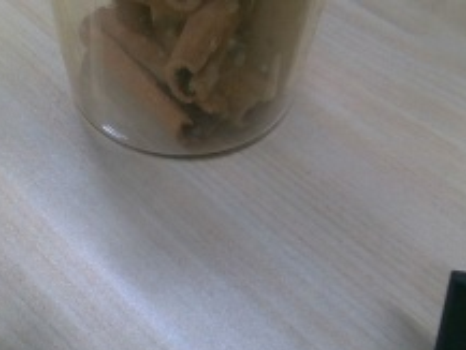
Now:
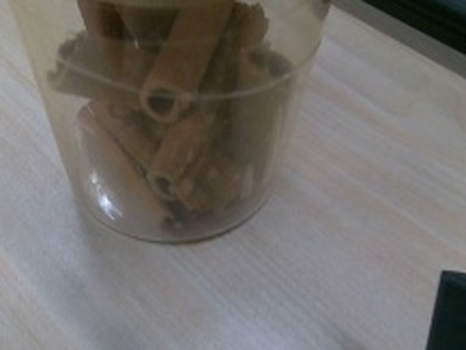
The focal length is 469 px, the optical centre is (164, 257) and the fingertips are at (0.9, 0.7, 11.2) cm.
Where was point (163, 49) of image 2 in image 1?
out of view
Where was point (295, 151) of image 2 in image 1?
[311, 68]
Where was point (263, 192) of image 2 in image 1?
[283, 101]
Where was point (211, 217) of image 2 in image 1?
[229, 129]
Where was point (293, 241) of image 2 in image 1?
[315, 155]
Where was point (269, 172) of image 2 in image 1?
[293, 74]
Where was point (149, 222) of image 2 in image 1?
[163, 132]
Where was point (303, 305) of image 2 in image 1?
[330, 216]
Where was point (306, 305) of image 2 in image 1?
[332, 216]
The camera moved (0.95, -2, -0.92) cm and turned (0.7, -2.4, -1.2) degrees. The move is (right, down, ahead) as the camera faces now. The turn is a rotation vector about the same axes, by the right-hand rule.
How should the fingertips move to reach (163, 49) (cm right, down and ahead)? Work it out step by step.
Match in image 1: out of view, so can't triangulate
Depth by eye ≈ 8.4 cm
Right of the camera = (x − centre x) × depth ÷ focal length = (163 − 164) × 8.4 ÷ 469 = 0.0 cm
Down from the camera = (y − centre y) × depth ÷ focal length = (49 − 257) × 8.4 ÷ 469 = -3.7 cm
From the fingertips = (right, down, depth) − fingertips = (0.0, -3.7, 8.4) − (0.9, 0.7, 11.2) = (-0.9, -4.4, -2.8) cm
Between the fingers? no
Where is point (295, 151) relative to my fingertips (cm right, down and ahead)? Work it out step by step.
Match in image 1: (311, 68)
Lens distortion: small
With the camera's turn undone = (311, 68) rotated by (-0.7, 2.4, 1.2) degrees = (336, 75)
Shift in y = 75 − 151 = -76 px
Pixels from centre = 75 − 257 = -182 px
Depth = (focal length × move down − pixels from centre × move ahead) ÷ shift = (469 × (-2) − (-182) × (-0.92)) ÷ (-76) = (-938 − 167.44) ÷ (-76) = -1105.44 ÷ (-76) = 14.5 cm
Right of the camera = (x − centre x) × depth ÷ focal length = (295 − 164) × 14.5 ÷ 469 = 4.1 cm
Down from the camera = (y − centre y) × depth ÷ focal length = (151 − 257) × 14.5 ÷ 469 = -3.3 cm
From the fingertips = (right, down, depth) − fingertips = (4.1, -3.3, 14.5) − (0.9, 0.7, 11.2) = (3.2, -4.0, 3.3) cm
Between the fingers? no
